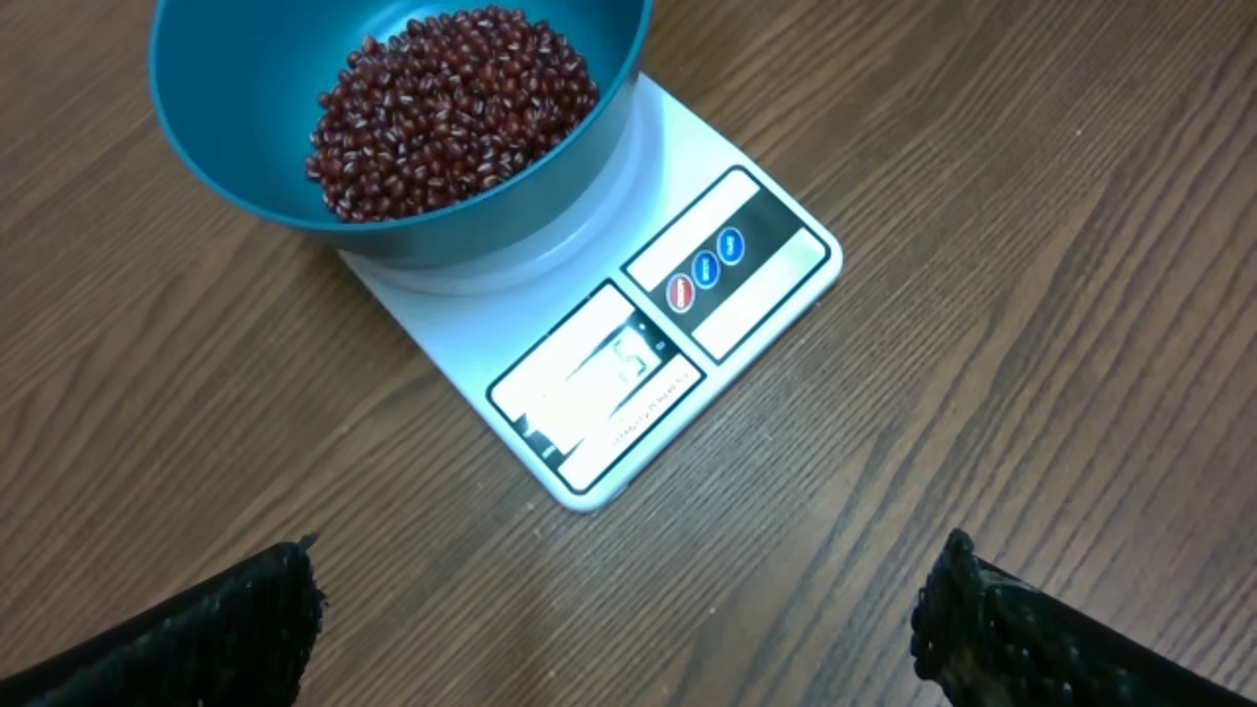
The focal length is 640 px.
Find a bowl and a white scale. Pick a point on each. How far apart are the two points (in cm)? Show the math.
Bowl: pixel (246, 55), depth ≈ 23.9 cm
White scale: pixel (592, 332), depth ≈ 25.2 cm
Gap in the image plane ≈ 16.7 cm
Depth gap = 25.2 − 23.9 = 1.3 cm
Distance = √(gap in the image plane² + depth gap²) = √(16.7² + 1.3²) = 16.8 cm
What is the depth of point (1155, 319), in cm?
25.3
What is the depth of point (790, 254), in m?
0.258
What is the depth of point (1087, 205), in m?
0.270
